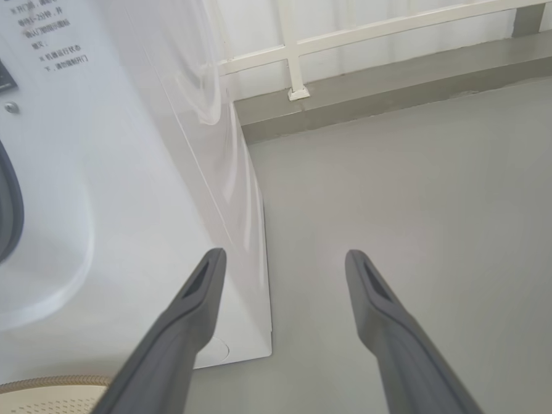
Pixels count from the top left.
Which is closer: the white railing at pixel (375, 29), the spot at (499, 351)?
[A] the white railing at pixel (375, 29) [B] the spot at (499, 351)
[B] the spot at (499, 351)
How far is the low kerb at pixel (436, 73) from me, looking through this camera?
[A] 893 millimetres [B] 1667 millimetres [C] 478 millimetres
[A] 893 millimetres
What is the distance between the low kerb at pixel (436, 73) and the grey seal at pixel (8, 191), measured point to point?
[A] 1036 millimetres [B] 582 millimetres
[A] 1036 millimetres
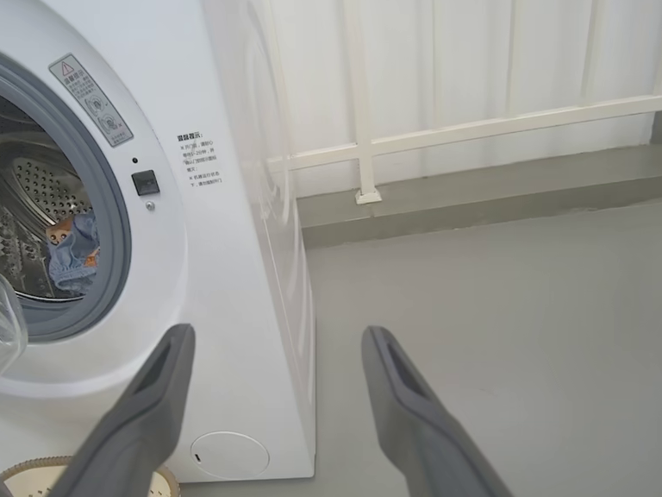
How far is the low grey kerb at pixel (533, 186) from me, looking through this camera?
[A] 1577 millimetres [B] 1120 millimetres [C] 3127 millimetres [D] 2221 millimetres
[B] 1120 millimetres
What is the distance between the white railing at pixel (491, 122) and the low grey kerb at pixel (533, 186), measured point to point?
[A] 189 millimetres [B] 308 millimetres [C] 503 millimetres [D] 116 millimetres
[A] 189 millimetres
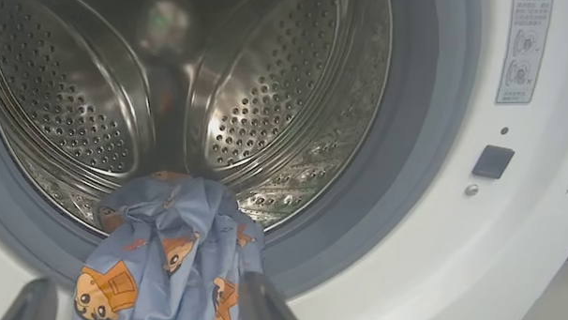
How far is the spot at (402, 221) from me, looking through this camera?
[A] 349 millimetres [B] 175 millimetres
[A] 349 millimetres
What is the distance between the spot at (296, 293) and the spot at (402, 221), measured point to point?
[A] 90 millimetres [B] 48 millimetres
[A] 90 millimetres
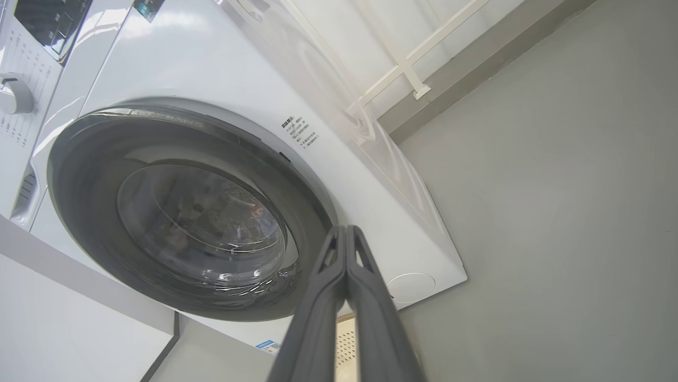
How far is the white washing machine at pixel (212, 59) from me, looking through this camera?
[A] 173 millimetres [B] 295 millimetres
[B] 295 millimetres
What is the distance between the white washing machine at pixel (212, 59) and the spot at (256, 55), measured point to point?
[A] 52 millimetres [B] 79 millimetres
[A] 52 millimetres
